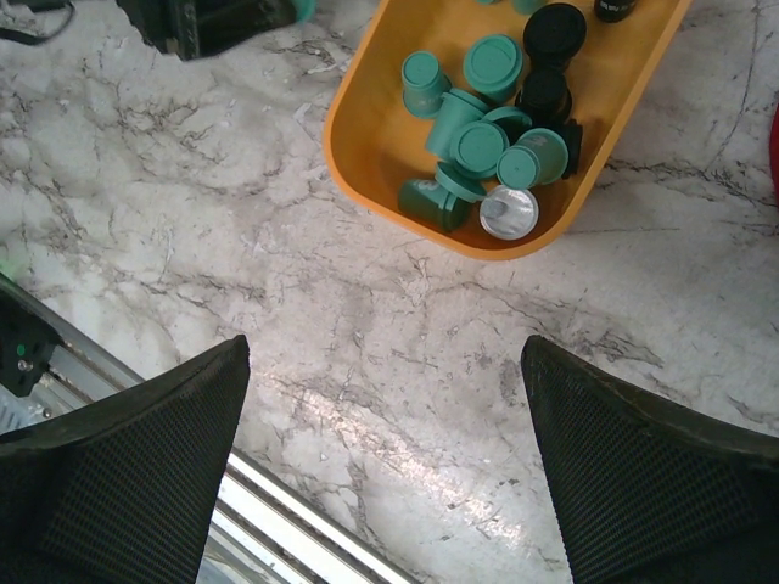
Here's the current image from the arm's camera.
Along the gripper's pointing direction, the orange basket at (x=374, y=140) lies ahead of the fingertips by 0.227 m.
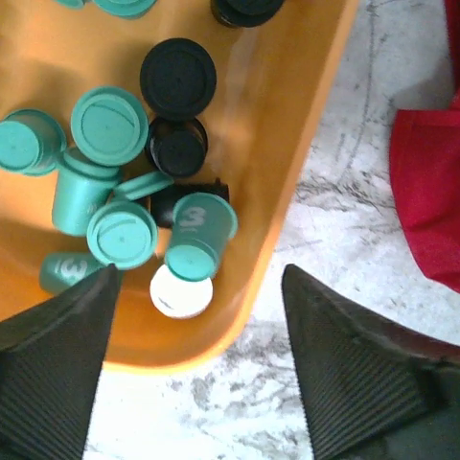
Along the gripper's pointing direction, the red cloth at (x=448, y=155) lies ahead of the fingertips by 0.098 m.
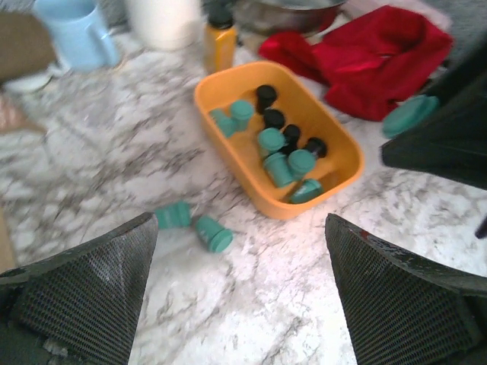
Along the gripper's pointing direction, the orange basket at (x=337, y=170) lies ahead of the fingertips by 0.216 m.
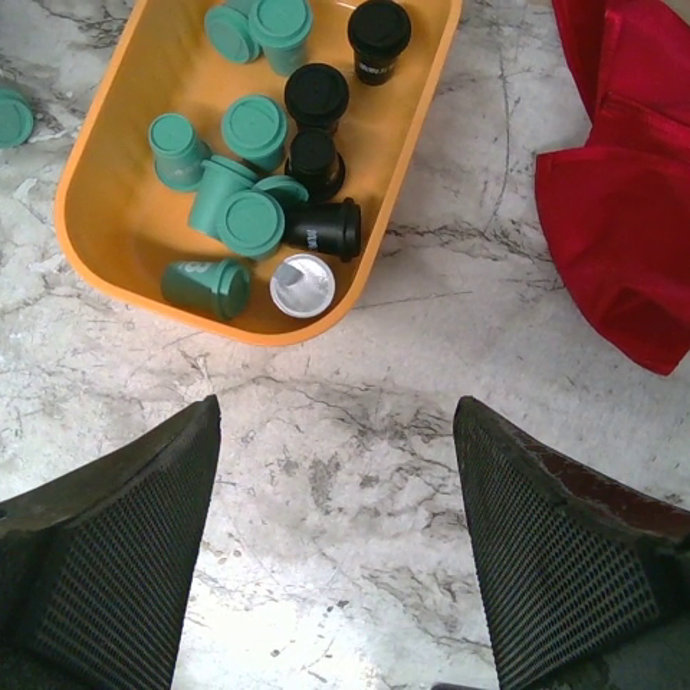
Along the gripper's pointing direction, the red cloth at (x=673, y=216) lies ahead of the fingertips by 0.179 m.
